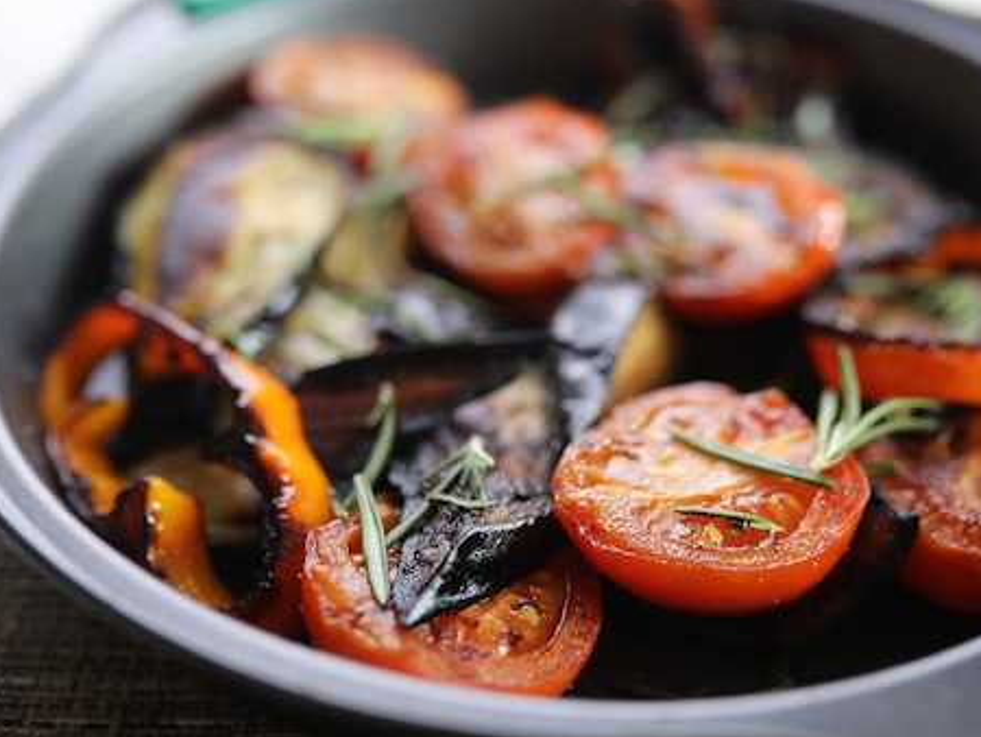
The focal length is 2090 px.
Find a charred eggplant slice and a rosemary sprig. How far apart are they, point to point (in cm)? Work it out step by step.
Charred eggplant slice: at (413, 389), depth ≈ 40.8 cm
Rosemary sprig: at (831, 430), depth ≈ 40.5 cm
Difference in the image plane ≈ 8.2 cm
Depth difference = 40.8 - 40.5 = 0.3 cm
Total distance = √(difference in the image plane² + depth difference²) = √(8.2² + 0.3²) = 8.2 cm
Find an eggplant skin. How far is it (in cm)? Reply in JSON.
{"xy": [495, 526], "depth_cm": 37.0}
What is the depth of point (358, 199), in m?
0.46
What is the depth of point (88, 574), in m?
0.34
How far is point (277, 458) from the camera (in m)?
0.38
